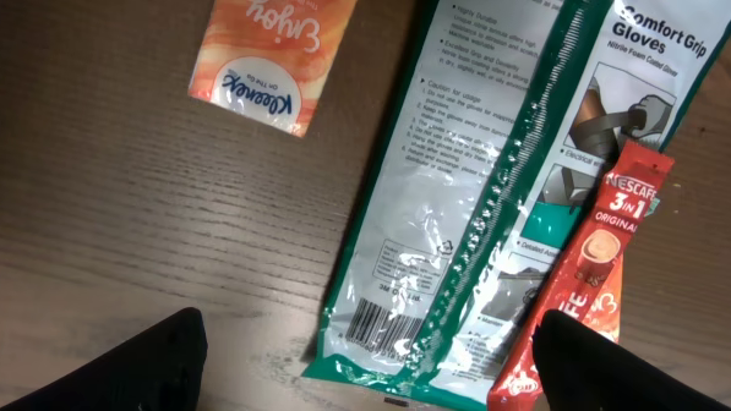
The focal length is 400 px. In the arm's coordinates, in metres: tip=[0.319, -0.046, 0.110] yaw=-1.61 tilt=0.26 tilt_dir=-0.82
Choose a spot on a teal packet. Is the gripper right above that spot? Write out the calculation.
Teal packet: at (492, 160)
Spot straight below the gripper: (322, 193)
Gap right in the picture ≈ 0.077 m
Gap up in the picture ≈ 0.022 m
Picture right, in the arm's axes = (cos(yaw), sin(yaw)) = (cos(-1.61), sin(-1.61)) = (-0.039, -0.999)
Picture up, in the arm's axes = (-sin(yaw), cos(yaw)) = (0.999, -0.039)
Move = gap right · picture right + gap up · picture up = 0.077 · (-0.039, -0.999) + 0.022 · (0.999, -0.039) = (0.019, -0.078) m
Target = tip + move = (0.319, -0.046) + (0.019, -0.078) = (0.338, -0.124) m
Length of the move = √(0.019² + (-0.078)²) = 0.080 m
Lined up (within 0.02 m)? 0.080 ≥ 0.02, so no
